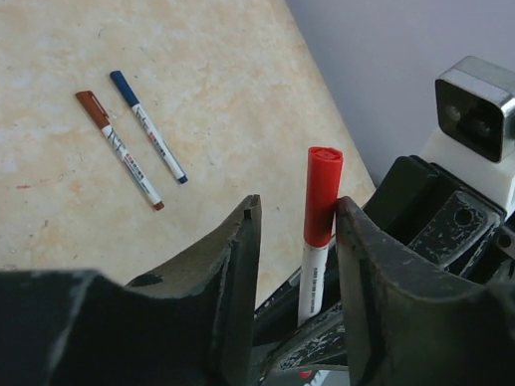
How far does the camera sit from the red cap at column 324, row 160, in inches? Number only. 5.1
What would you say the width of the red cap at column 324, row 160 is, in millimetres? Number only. 11
